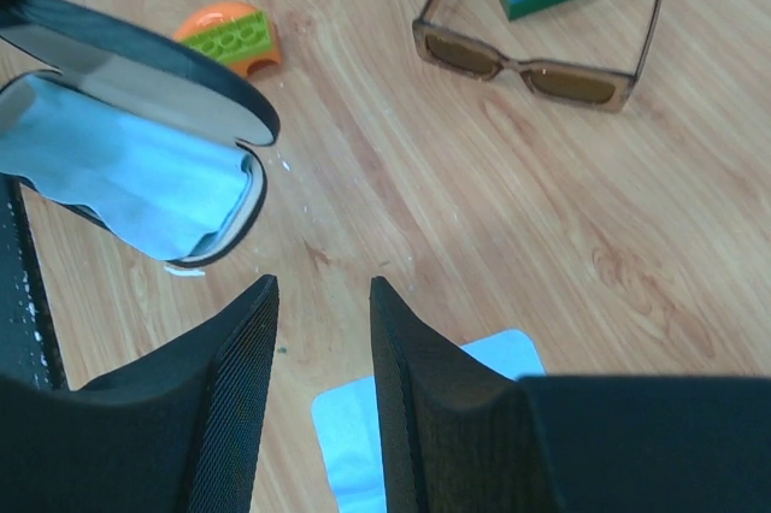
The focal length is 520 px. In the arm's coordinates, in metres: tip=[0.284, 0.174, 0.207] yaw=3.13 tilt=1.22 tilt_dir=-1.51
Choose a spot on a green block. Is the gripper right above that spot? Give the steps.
Green block: pixel (233, 42)
Spot straight below the gripper: (394, 355)
Error right in the picture ≈ -0.111 m
Error up in the picture ≈ 0.228 m
Picture right, in the arm's axes = (cos(yaw), sin(yaw)) = (cos(3.13), sin(3.13)) = (-1.000, 0.012)
Picture up, in the arm's axes = (-sin(yaw), cos(yaw)) = (-0.012, -1.000)
Move = error right * picture right + error up * picture up = -0.111 * (-1.000, 0.012) + 0.228 * (-0.012, -1.000) = (0.108, -0.229) m
Goal = tip + move = (0.284, 0.174) + (0.108, -0.229) = (0.392, -0.055) m
Distance to move = sqrt(0.108^2 + (-0.229)^2) = 0.253 m
Lined up (within 0.02 m)? 0.253 >= 0.02, so no
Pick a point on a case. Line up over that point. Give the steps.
Case: pixel (109, 58)
Spot straight below the gripper: (394, 355)
Error right in the picture ≈ -0.082 m
Error up in the picture ≈ 0.089 m
Picture right, in the arm's axes = (cos(yaw), sin(yaw)) = (cos(3.13), sin(3.13)) = (-1.000, 0.012)
Picture up, in the arm's axes = (-sin(yaw), cos(yaw)) = (-0.012, -1.000)
Move = error right * picture right + error up * picture up = -0.082 * (-1.000, 0.012) + 0.089 * (-0.012, -1.000) = (0.081, -0.090) m
Goal = tip + move = (0.284, 0.174) + (0.081, -0.090) = (0.365, 0.084) m
Distance to move = sqrt(0.081^2 + (-0.090)^2) = 0.121 m
Already lined up (within 0.02 m)? 0.121 >= 0.02, so no
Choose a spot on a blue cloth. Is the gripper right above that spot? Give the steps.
Blue cloth: pixel (346, 425)
Spot straight below the gripper: (394, 355)
Error right in the picture ≈ -0.032 m
Error up in the picture ≈ -0.041 m
Picture right, in the arm's axes = (cos(yaw), sin(yaw)) = (cos(3.13), sin(3.13)) = (-1.000, 0.012)
Picture up, in the arm's axes = (-sin(yaw), cos(yaw)) = (-0.012, -1.000)
Move = error right * picture right + error up * picture up = -0.032 * (-1.000, 0.012) + (-0.041) * (-0.012, -1.000) = (0.032, 0.041) m
Goal = tip + move = (0.284, 0.174) + (0.032, 0.041) = (0.316, 0.215) m
Distance to move = sqrt(0.032^2 + 0.041^2) = 0.052 m
Lined up (within 0.02 m)? 0.052 >= 0.02, so no
